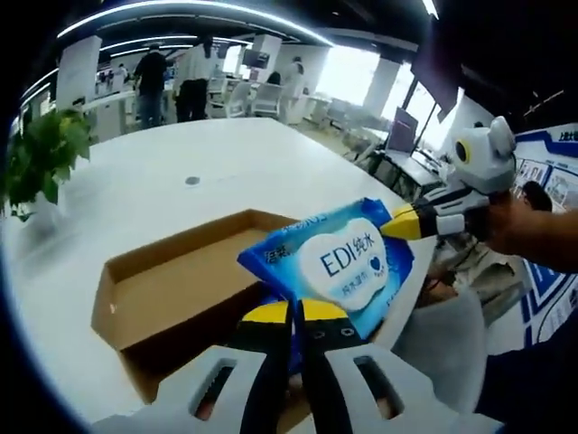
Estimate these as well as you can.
the spot at [312, 105] camera distance: 424 cm
farther-by the spot at [401, 73] vs the spot at [213, 132]: 237 cm
camera range to the spot at [310, 230]: 15 cm
